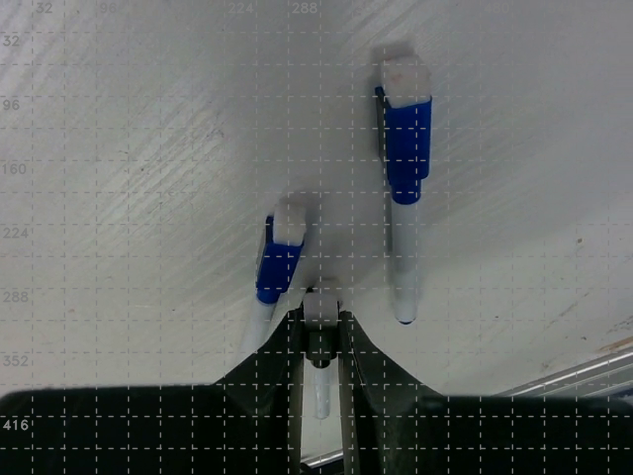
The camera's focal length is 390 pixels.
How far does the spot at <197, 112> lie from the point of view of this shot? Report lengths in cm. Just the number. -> 9.9
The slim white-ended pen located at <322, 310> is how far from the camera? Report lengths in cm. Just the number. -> 13.7
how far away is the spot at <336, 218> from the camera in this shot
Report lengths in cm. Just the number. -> 12.9
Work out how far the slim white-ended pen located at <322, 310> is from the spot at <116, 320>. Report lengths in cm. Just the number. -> 8.5
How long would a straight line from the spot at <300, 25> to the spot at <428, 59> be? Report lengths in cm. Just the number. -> 3.2
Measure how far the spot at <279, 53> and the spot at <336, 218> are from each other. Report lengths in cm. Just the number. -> 5.4
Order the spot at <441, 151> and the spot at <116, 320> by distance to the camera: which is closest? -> spot at <441, 151>
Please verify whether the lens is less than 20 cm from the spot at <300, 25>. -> Yep.
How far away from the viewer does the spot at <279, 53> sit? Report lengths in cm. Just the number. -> 9.1
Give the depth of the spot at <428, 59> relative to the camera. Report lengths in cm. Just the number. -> 9.5
